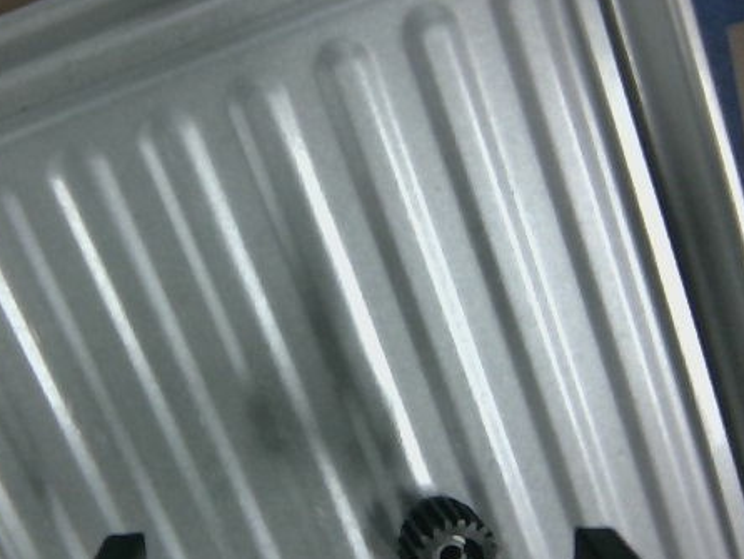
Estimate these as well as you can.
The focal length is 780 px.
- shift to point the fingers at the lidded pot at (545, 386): not in this picture
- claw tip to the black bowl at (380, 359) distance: can't see any black bowl
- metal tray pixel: (94, 377)
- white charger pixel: not in frame
